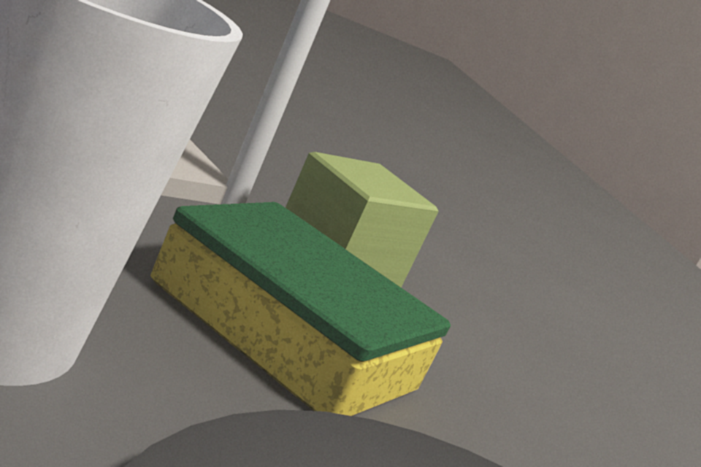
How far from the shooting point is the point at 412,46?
1279 mm

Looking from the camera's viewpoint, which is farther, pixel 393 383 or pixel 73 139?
pixel 393 383

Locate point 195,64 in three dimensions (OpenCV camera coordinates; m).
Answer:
(-0.036, -0.040, 0.223)

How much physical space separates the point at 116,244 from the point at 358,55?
791 millimetres

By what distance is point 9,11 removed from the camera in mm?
205

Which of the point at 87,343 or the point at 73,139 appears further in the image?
the point at 87,343

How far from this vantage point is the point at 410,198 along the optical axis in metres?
0.410

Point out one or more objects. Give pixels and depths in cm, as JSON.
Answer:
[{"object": "cube", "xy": [364, 211], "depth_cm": 38.6}]

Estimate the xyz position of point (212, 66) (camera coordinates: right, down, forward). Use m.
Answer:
(-0.033, -0.041, 0.229)

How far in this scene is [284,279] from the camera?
0.309 meters

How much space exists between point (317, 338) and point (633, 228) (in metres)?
0.543

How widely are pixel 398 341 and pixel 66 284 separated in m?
0.111

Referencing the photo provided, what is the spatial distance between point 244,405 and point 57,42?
129 mm

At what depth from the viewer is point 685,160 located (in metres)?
2.819

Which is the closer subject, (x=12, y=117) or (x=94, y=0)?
(x=12, y=117)

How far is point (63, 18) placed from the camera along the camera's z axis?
20.4 centimetres

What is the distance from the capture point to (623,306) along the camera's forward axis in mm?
561

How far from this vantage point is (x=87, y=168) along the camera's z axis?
0.222 metres
